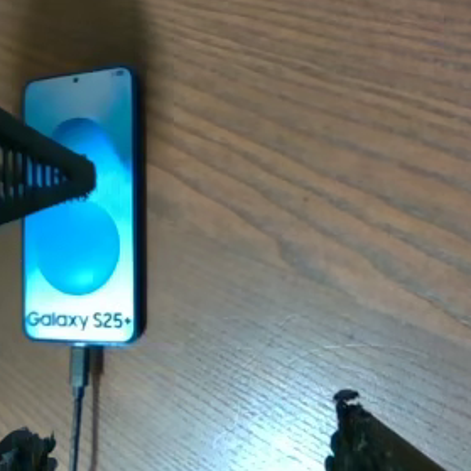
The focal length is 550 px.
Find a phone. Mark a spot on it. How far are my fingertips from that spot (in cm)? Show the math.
Where the fingertips would meet: pixel (167, 467), depth ≈ 9.5 cm
Phone: pixel (81, 105), depth ≈ 31.8 cm
Ahead = object depth − fingertip depth = 31.8 − 9.5 = 22.3 cm
Right of the fingertips ≈ -5.0 cm
Down from the fingertips ≈ -12.8 cm
Total distance = √(ahead² + right² + down²) = √(22.3² + (-5.0)² + (-12.8)²) = 26.2 cm
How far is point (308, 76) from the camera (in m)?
0.260
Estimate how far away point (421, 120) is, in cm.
23.3
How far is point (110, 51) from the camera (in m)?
0.323
